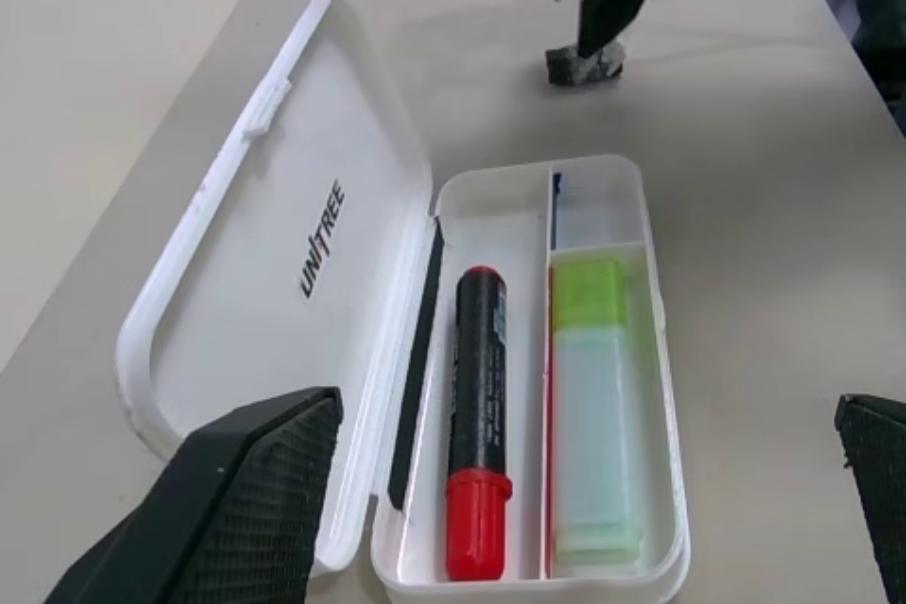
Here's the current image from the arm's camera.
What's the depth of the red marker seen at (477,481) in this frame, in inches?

8.4 in

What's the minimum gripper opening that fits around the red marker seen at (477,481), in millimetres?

16 mm

